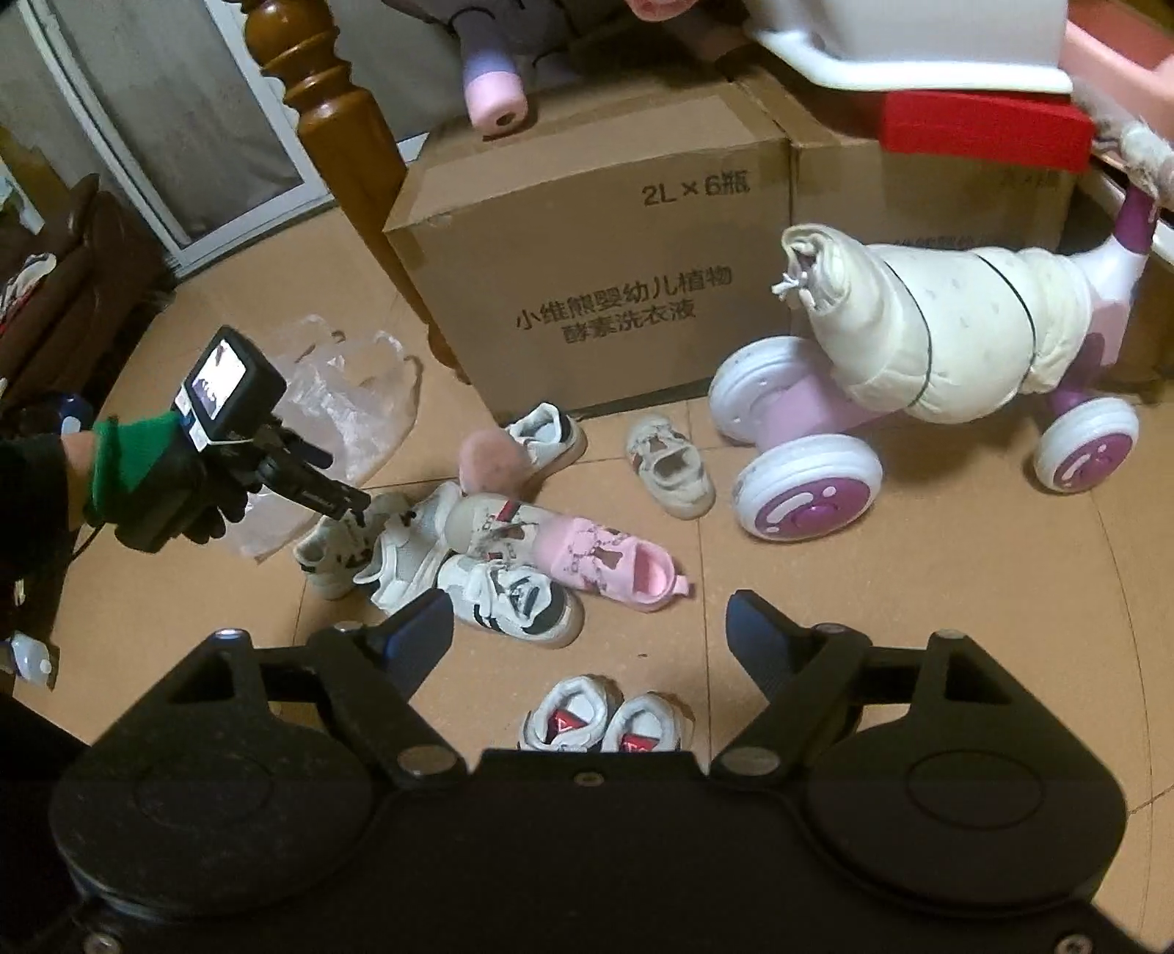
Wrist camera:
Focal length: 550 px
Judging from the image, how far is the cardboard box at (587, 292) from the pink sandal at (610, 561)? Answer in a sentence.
The real-world distance between the cardboard box at (587, 292) and the pink sandal at (610, 561) is approximately 248 mm.
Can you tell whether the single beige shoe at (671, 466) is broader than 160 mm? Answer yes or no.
no
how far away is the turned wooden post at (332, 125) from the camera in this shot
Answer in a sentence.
The photo places the turned wooden post at (332, 125) at a depth of 399 mm.
